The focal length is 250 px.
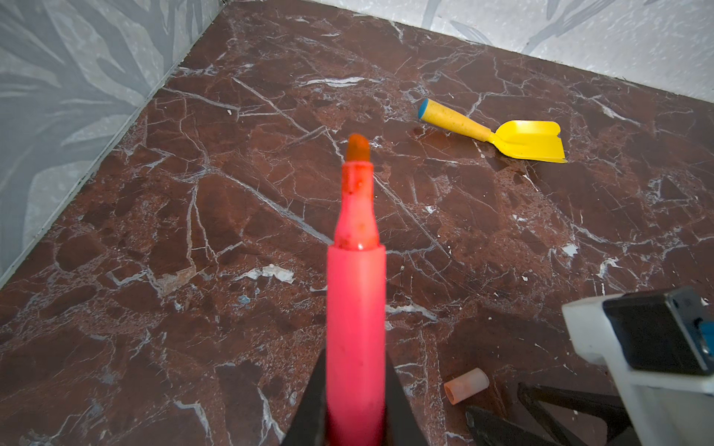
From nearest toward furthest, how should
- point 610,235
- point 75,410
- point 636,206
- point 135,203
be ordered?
1. point 75,410
2. point 135,203
3. point 610,235
4. point 636,206

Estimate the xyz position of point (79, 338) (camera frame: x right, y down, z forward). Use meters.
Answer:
(-0.229, 0.090, 0.207)

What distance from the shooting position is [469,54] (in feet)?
1.464

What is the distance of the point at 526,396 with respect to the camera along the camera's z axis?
213 millimetres

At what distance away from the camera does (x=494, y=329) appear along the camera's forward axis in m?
0.249

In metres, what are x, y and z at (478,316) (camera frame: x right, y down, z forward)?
(0.124, 0.090, 0.253)

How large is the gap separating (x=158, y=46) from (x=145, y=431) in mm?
462

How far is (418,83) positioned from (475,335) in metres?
0.345

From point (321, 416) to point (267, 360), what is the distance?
0.176 m

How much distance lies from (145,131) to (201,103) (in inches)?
2.81

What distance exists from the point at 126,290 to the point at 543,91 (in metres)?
0.622

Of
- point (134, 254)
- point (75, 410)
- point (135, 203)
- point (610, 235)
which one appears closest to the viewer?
point (75, 410)

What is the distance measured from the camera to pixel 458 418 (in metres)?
0.214

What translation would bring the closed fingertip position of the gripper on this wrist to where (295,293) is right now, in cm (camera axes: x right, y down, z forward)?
(-5.7, 1.4, 14.8)

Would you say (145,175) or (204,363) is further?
(145,175)

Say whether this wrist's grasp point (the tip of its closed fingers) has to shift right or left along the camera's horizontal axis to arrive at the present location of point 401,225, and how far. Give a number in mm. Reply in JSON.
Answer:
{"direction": "right", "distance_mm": 53}

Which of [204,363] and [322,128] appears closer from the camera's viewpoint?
[204,363]

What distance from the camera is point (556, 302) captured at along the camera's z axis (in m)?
0.270

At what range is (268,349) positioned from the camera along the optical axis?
0.720ft

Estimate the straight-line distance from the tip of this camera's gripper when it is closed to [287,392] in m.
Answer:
0.151

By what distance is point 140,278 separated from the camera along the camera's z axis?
0.231 m

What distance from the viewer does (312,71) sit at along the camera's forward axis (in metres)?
0.380

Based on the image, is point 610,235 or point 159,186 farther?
point 610,235

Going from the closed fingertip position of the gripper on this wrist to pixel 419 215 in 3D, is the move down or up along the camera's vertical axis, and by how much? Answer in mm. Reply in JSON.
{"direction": "up", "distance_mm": 58}

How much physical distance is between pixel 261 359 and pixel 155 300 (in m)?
0.109

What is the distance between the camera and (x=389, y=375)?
3.07 inches

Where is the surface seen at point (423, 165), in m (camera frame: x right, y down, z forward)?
(0.089, -0.069, 0.327)
